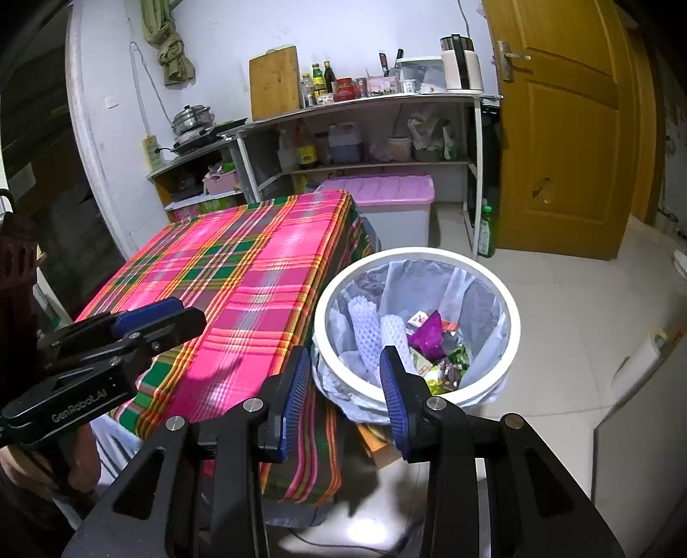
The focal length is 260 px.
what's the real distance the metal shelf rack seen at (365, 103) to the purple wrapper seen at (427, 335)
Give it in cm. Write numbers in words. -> Ninety centimetres.
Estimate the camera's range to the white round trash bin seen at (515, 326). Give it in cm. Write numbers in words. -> Twenty-five centimetres.
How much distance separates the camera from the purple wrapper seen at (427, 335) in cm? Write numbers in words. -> Thirty-three centimetres.
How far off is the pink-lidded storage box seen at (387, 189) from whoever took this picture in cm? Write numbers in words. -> One hundred five centimetres.
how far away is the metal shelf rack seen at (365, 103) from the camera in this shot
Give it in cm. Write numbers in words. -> Eighty-two centimetres.
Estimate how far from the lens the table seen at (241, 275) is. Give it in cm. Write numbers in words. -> Thirty-seven centimetres.
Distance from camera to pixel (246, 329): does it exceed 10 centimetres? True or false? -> True.
